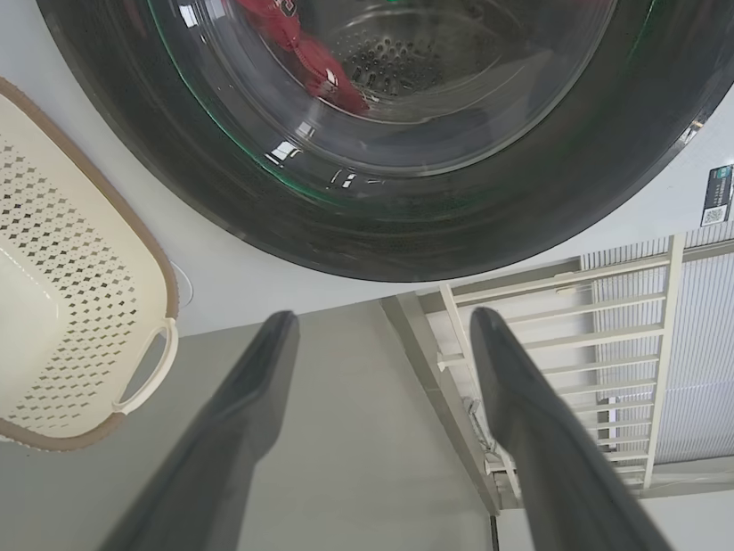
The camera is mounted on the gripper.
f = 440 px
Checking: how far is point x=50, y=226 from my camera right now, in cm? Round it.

48 centimetres

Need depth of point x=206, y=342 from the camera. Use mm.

761 millimetres

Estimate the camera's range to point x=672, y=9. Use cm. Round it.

28 centimetres

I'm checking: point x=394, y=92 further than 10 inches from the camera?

yes

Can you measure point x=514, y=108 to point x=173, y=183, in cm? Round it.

31 centimetres

